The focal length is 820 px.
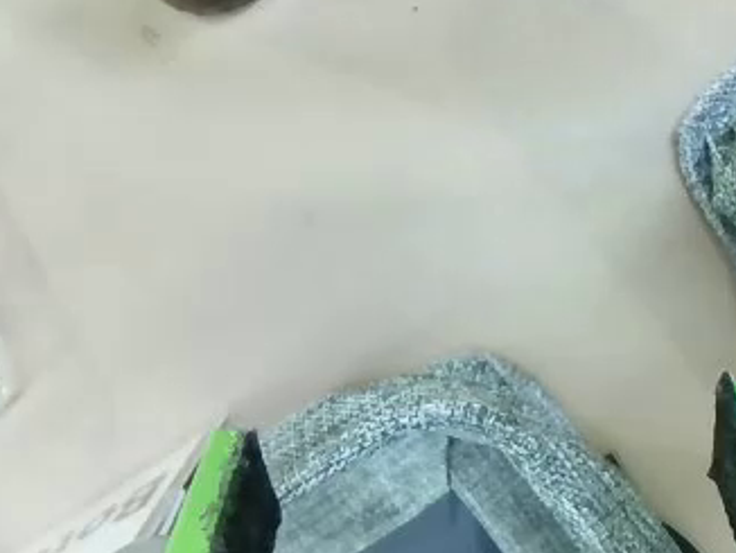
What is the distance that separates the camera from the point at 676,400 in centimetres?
23.4

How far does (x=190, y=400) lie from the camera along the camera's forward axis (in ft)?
0.90

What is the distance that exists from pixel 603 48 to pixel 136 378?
0.19m

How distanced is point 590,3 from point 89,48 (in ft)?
0.59

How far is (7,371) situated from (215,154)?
11.9cm

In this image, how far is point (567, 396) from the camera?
0.797ft

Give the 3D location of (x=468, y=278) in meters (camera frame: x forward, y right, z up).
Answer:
(0.251, 0.031, -0.001)

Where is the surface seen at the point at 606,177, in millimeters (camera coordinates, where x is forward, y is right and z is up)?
(240, 72, 30)

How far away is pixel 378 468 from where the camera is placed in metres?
0.25

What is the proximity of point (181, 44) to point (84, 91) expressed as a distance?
1.68 inches

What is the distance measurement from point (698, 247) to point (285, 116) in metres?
0.14

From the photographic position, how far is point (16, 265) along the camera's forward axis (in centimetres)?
29.4

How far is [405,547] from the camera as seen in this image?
24.8cm

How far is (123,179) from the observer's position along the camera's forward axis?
282 mm

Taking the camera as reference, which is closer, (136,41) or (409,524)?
(409,524)

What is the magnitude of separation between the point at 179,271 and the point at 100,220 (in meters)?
0.04

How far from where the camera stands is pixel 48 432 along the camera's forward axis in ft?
0.95

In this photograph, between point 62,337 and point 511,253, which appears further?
point 62,337

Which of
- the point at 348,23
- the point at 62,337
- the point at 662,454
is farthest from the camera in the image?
the point at 62,337

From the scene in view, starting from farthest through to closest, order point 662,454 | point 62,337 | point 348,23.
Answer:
point 62,337
point 348,23
point 662,454

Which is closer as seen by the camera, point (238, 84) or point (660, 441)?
point (660, 441)

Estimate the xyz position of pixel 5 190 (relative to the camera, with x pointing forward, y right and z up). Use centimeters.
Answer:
(29.6, -14.1, 3.1)

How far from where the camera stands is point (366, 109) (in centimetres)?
25.9
